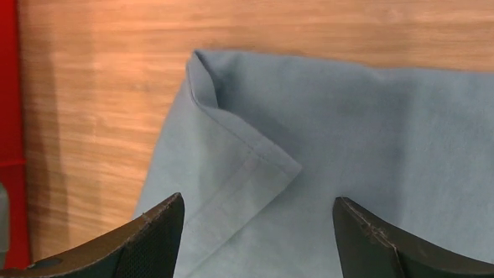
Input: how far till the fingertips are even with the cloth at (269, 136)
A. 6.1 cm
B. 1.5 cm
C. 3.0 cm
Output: C
